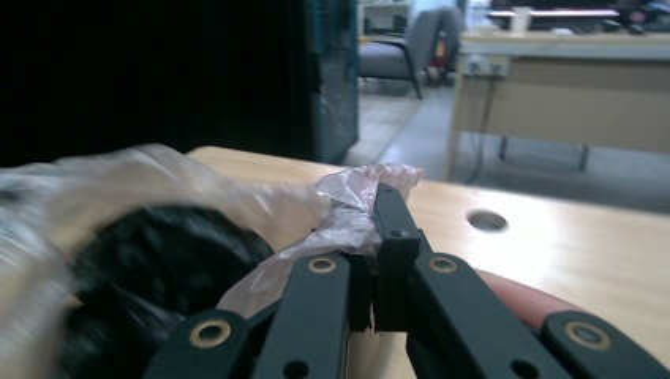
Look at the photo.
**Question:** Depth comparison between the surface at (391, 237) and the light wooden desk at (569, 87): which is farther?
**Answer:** My answer is the light wooden desk at (569, 87).

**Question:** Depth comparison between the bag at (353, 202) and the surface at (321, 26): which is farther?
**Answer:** My answer is the surface at (321, 26).

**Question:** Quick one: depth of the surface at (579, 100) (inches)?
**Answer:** 53.4 inches.

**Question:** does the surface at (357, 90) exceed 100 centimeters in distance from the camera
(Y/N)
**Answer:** Y

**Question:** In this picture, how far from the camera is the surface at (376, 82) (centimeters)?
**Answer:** The depth is 392.4 centimeters.

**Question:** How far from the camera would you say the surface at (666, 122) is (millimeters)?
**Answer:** 1280 millimeters or so.

